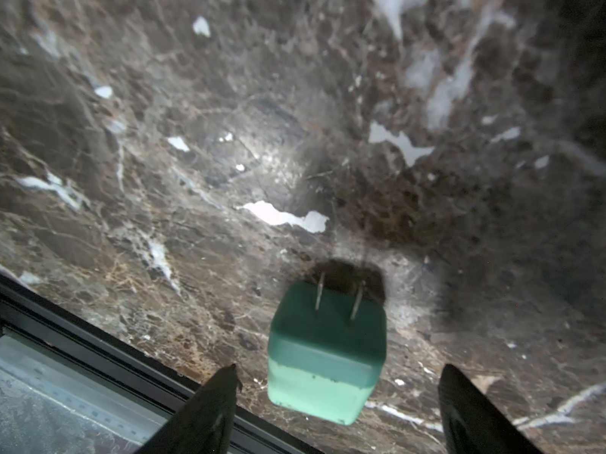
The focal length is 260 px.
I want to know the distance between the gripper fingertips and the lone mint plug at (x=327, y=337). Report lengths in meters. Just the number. 0.019
